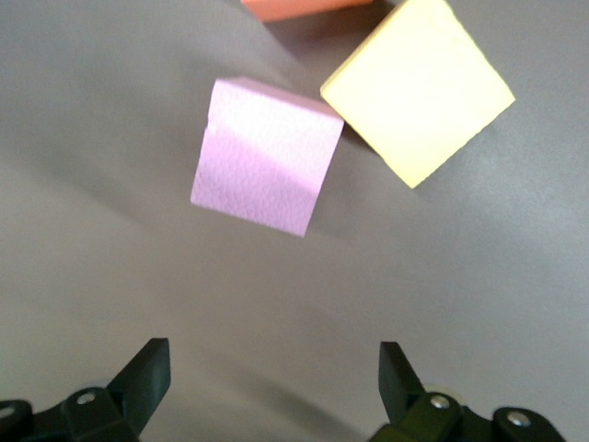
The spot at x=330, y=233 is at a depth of 9.7 inches.
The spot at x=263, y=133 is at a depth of 6.3 inches.
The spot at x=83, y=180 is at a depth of 9.5 inches.
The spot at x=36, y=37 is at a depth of 8.2 inches.
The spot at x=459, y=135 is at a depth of 6.4 inches.
